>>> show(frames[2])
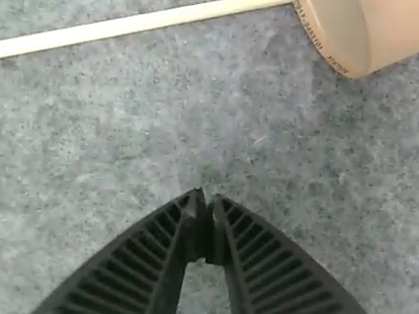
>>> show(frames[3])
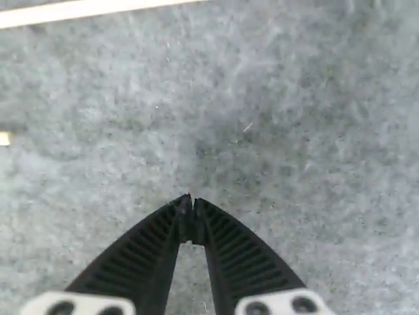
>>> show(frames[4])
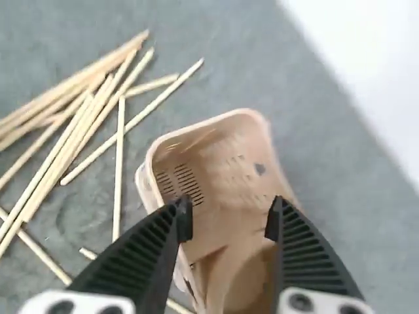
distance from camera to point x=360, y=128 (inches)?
15.6
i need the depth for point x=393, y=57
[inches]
13.0
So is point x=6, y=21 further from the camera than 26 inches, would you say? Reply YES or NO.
NO
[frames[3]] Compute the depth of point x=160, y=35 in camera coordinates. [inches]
4.6
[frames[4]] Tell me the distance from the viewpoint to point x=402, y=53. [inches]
12.6
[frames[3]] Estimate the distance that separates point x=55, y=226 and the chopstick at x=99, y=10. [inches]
3.7
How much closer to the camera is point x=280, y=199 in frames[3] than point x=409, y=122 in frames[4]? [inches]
9.1
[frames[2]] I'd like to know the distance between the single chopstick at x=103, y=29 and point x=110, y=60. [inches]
0.5
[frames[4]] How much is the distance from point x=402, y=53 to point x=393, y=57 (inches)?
0.4
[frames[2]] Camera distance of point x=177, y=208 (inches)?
4.9
